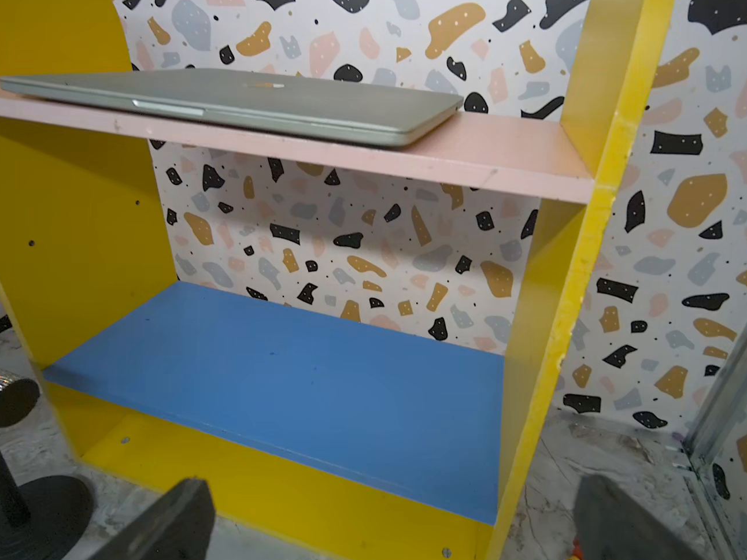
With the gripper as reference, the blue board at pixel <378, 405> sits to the left.
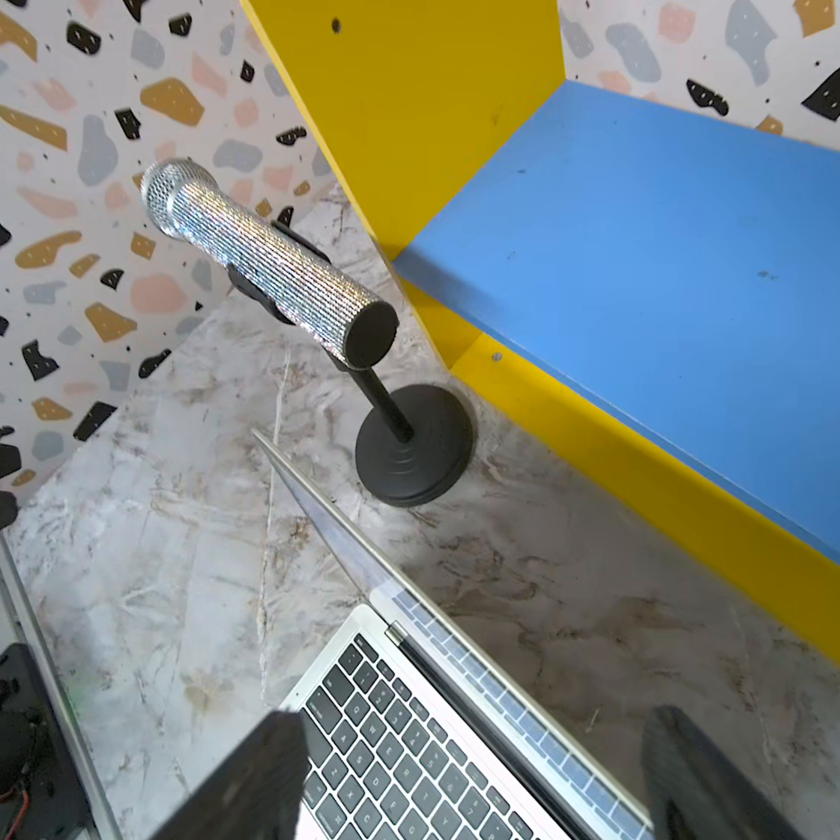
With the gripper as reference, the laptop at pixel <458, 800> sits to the left.
